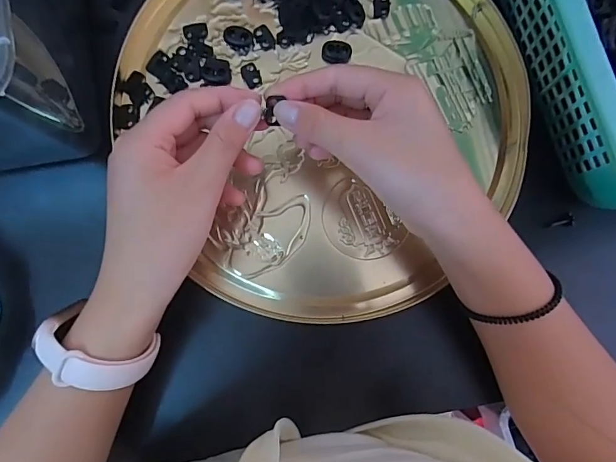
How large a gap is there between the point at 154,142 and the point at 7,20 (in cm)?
7.6

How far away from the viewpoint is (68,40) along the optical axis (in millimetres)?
311

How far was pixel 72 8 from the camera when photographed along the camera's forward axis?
316mm

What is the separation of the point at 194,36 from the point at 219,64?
0.030 m

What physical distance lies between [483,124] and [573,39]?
5.63 inches

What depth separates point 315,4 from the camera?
0.319m

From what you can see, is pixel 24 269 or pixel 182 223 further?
pixel 24 269

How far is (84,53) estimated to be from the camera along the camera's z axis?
31.6 centimetres

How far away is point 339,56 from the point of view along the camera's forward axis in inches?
12.67

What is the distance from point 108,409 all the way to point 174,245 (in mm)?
120

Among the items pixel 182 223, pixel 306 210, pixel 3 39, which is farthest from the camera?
pixel 306 210

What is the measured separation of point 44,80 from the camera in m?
0.308

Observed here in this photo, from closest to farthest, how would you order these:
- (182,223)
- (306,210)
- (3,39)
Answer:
1. (3,39)
2. (182,223)
3. (306,210)

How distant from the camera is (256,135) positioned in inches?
12.44

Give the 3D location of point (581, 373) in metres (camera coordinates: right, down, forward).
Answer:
(0.160, 0.084, 0.251)

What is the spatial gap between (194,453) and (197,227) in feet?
0.492

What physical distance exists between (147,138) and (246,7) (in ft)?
0.545

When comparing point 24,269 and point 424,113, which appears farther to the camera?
point 24,269

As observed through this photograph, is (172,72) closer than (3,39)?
No

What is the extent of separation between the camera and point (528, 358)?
0.259m

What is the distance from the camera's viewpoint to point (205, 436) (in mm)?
278

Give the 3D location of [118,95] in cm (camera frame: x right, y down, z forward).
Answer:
(-13.9, -9.9, 31.5)

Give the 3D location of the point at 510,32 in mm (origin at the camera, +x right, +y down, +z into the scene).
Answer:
(150, -146, 317)
